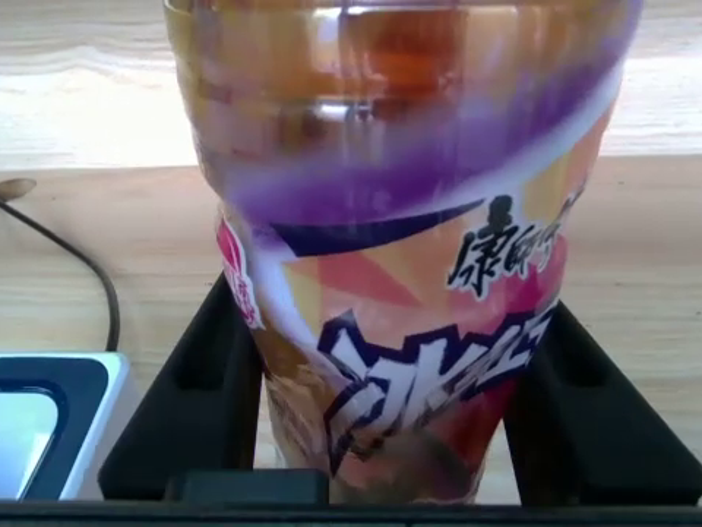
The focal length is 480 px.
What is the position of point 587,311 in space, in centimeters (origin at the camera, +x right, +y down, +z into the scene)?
(12.3, 2.5, 25.0)

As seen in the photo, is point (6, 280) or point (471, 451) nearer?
point (471, 451)

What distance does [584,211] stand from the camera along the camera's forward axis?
320mm

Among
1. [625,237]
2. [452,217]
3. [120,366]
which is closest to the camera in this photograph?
[452,217]

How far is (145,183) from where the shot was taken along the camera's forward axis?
398mm

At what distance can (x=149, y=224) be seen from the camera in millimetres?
346

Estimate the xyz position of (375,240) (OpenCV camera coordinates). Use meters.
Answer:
(0.003, -0.003, 0.064)

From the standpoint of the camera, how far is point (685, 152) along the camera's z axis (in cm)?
36.5

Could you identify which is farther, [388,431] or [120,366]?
[120,366]

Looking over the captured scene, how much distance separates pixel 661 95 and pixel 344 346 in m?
0.370

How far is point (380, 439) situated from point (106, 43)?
392mm

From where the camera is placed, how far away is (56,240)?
332 mm

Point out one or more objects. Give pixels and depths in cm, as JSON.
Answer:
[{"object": "bottle", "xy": [414, 220], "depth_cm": 6.2}]

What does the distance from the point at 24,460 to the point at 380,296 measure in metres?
0.120

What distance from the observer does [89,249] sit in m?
0.326

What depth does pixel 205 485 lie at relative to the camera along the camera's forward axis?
2.36 inches

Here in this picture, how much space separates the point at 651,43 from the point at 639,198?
103mm

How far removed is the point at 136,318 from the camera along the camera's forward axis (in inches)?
10.50
